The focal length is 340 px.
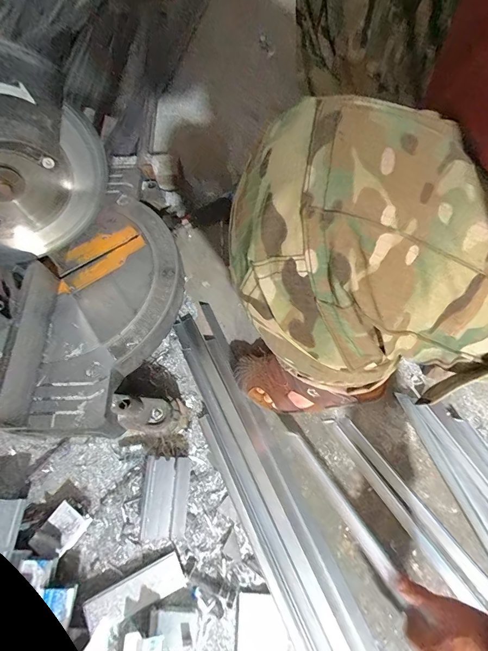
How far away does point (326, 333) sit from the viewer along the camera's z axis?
19.8cm

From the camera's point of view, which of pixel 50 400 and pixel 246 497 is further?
pixel 246 497

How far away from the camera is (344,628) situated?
460mm

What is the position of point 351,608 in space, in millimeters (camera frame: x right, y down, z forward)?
(150, 393, 471)

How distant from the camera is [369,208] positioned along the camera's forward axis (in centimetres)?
14.8

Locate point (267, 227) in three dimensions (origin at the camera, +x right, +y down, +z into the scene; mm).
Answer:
(11, -48, 168)

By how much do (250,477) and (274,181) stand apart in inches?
19.56

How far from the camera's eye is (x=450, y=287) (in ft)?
0.543

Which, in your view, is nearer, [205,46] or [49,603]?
[49,603]

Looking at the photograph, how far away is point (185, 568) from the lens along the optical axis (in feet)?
1.593

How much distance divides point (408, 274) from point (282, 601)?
51.6cm

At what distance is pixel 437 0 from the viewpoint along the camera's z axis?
0.327m

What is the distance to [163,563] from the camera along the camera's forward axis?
485 millimetres

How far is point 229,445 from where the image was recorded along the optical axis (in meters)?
0.563

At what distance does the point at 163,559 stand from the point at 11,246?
0.489 m

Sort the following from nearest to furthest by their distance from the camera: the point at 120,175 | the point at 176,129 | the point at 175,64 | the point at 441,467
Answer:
1. the point at 441,467
2. the point at 120,175
3. the point at 176,129
4. the point at 175,64

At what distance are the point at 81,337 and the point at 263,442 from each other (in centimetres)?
33.7

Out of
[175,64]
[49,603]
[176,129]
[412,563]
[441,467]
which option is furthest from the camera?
[175,64]

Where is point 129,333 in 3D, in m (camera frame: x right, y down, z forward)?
(-0.172, 0.012, 0.508)

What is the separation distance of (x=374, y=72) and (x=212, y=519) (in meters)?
0.621

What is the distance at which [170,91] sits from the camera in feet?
3.143

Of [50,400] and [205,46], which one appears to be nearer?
[50,400]

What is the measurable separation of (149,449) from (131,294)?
0.257 meters
